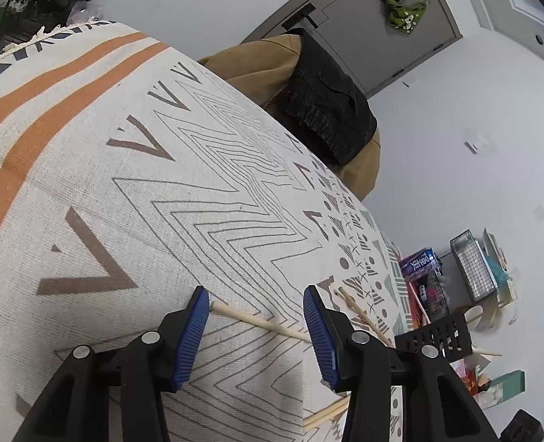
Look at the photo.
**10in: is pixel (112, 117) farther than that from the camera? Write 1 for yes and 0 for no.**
0

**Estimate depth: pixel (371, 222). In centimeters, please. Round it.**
The distance from the camera to pixel (371, 222) is 53cm.

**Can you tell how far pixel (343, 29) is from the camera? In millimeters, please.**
In camera coordinates, pixel (343, 29) has a depth of 1124mm.

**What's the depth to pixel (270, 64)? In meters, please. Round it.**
Pixel (270, 64) lies at roughly 0.40m from the camera.

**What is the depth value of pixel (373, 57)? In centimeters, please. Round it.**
Along the camera's viewing axis, pixel (373, 57) is 128cm out.

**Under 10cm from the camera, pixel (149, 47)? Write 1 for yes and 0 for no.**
0

